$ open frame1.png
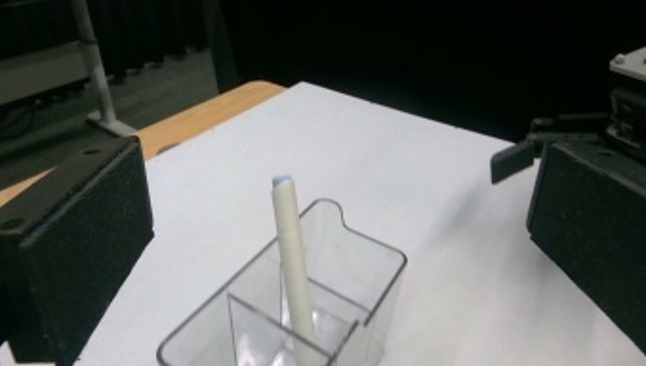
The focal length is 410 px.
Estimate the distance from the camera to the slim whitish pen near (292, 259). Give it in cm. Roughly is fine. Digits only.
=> 21
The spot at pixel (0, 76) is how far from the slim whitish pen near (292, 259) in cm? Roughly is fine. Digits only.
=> 173
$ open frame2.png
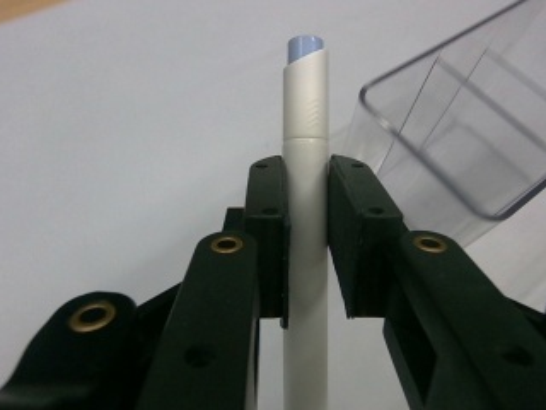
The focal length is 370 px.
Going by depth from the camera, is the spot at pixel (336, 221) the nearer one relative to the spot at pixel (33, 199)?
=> yes
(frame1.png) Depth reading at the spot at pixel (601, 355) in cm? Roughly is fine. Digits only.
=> 29
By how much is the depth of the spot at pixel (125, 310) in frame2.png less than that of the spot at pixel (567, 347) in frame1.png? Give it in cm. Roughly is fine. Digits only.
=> 23
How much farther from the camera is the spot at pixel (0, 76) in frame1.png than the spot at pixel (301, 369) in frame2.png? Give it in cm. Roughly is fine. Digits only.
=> 133
